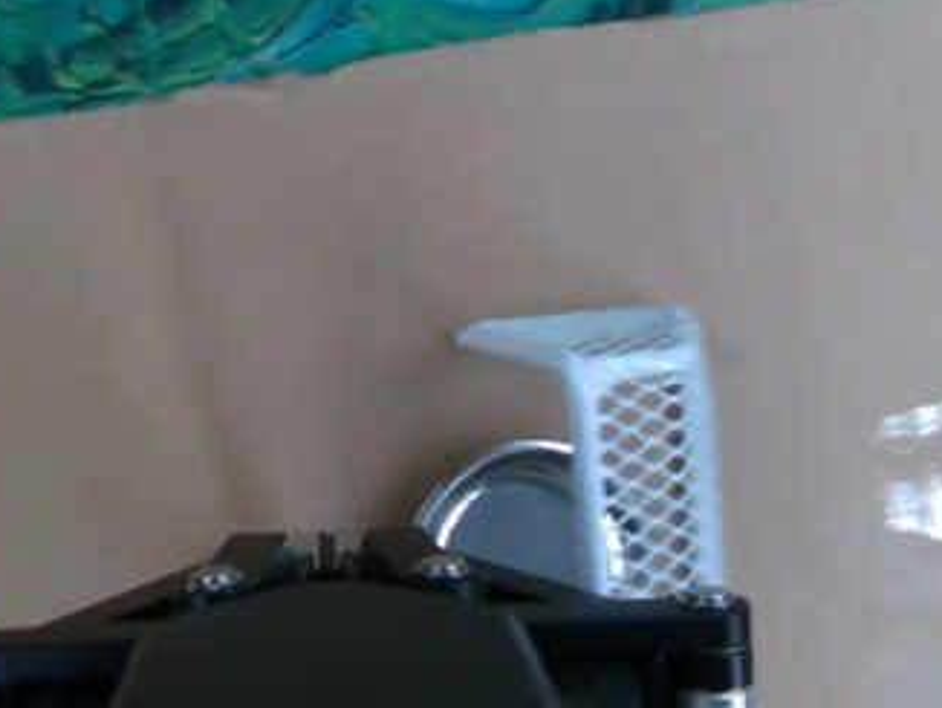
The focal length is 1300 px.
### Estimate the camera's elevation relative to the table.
The lens's height over the table is 0.276 m.

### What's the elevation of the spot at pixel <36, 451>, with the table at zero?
Measured up from the table, the spot at pixel <36, 451> is at 0.000 m.

